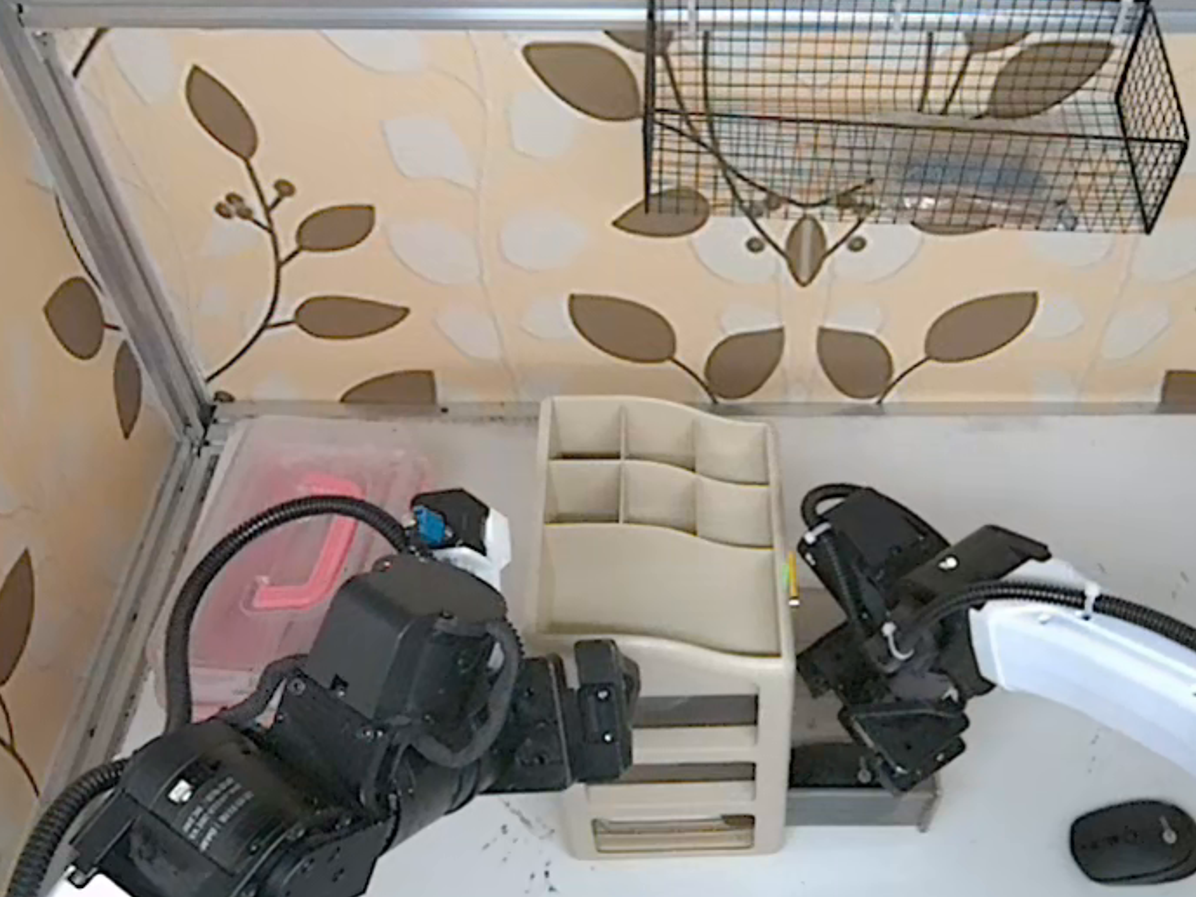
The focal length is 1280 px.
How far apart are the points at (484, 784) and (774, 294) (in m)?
0.70
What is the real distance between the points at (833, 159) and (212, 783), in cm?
67.3
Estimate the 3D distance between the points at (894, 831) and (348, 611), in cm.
56.7
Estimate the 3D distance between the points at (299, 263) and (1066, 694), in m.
0.81
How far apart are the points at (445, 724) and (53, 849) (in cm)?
14.3
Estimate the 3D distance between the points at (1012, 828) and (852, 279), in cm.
50.6
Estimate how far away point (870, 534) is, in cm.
77.0
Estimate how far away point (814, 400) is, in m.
1.27
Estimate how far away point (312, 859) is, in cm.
45.1
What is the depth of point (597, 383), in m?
1.24
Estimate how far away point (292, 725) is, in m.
0.50
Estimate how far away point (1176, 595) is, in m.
1.10
